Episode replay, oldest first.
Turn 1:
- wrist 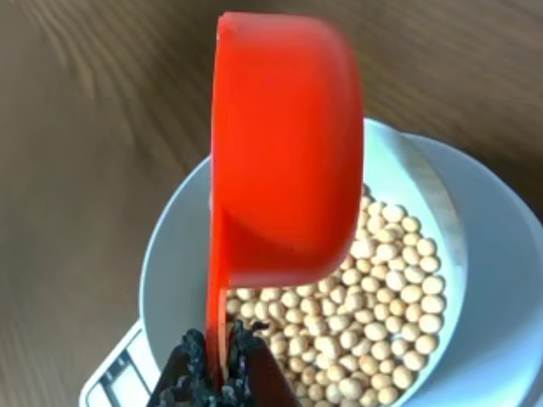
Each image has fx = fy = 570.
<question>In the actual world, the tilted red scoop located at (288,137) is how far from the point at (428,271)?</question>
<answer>13.1 cm.</answer>
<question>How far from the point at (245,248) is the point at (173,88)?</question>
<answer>30.7 cm.</answer>
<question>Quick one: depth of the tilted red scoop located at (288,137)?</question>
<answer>10.3 cm.</answer>
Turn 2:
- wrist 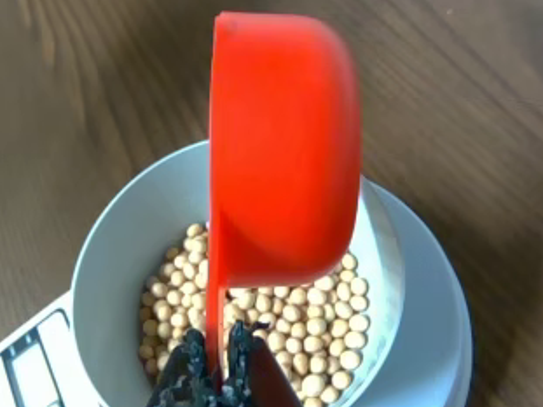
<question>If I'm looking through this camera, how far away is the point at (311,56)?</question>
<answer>10.6 cm.</answer>
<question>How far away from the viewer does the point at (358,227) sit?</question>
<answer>22.3 cm.</answer>
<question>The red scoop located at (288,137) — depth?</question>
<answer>10.0 cm.</answer>
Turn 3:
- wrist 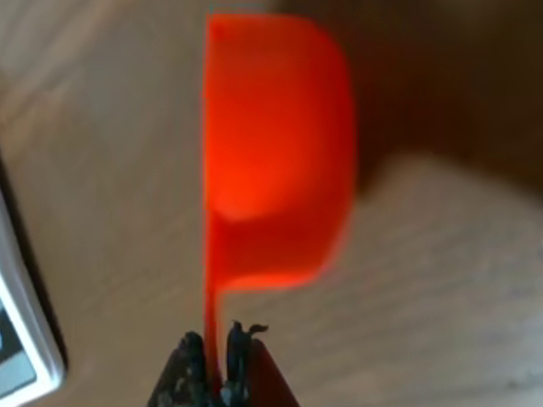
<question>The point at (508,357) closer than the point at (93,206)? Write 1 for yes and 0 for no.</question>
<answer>1</answer>
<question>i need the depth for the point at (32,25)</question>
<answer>25.5 cm.</answer>
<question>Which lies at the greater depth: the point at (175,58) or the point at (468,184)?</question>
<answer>The point at (175,58).</answer>
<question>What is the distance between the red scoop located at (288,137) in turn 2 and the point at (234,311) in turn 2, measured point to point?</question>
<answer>14.0 cm.</answer>
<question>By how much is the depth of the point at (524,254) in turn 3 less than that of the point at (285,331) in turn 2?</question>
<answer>8.9 cm.</answer>
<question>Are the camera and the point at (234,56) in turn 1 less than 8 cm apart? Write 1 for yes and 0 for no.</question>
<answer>0</answer>
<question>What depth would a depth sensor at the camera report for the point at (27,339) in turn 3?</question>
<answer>26.9 cm.</answer>
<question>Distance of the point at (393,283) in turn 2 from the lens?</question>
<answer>18.5 cm.</answer>
